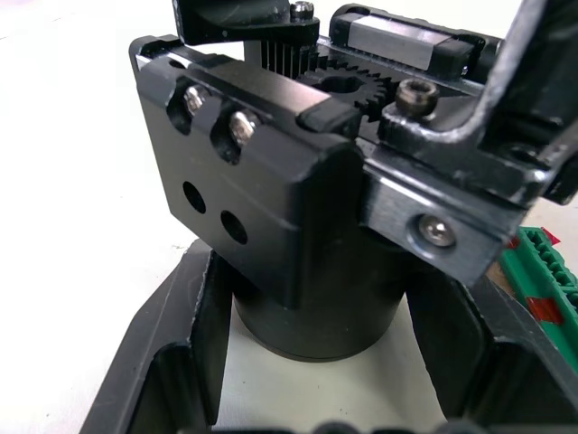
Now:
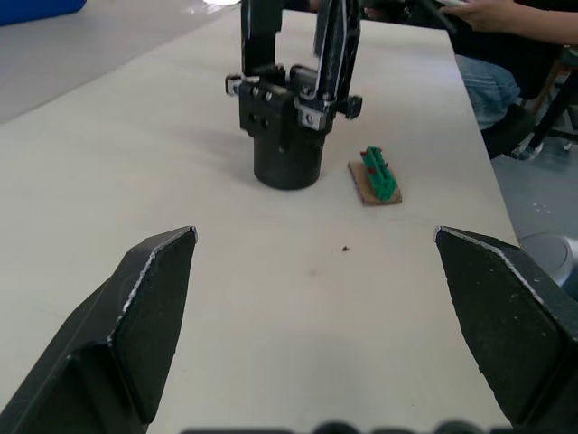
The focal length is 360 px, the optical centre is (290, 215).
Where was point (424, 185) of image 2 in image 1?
out of view
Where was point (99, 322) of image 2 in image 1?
on the gripper
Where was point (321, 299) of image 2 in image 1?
out of view
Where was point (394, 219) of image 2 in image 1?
out of view
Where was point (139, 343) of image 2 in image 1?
on the gripper
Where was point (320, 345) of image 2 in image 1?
out of view
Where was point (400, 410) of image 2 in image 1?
out of view
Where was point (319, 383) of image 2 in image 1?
out of view
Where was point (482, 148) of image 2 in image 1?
out of view
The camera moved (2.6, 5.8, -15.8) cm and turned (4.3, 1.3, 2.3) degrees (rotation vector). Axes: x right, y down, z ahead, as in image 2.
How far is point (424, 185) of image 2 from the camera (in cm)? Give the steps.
Match in image 1: out of view, so can't triangulate
Depth ≈ 26.0 cm
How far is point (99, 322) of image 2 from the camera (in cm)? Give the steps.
Match in image 1: it moves with the camera, so can't triangulate
Depth ≈ 6.0 cm
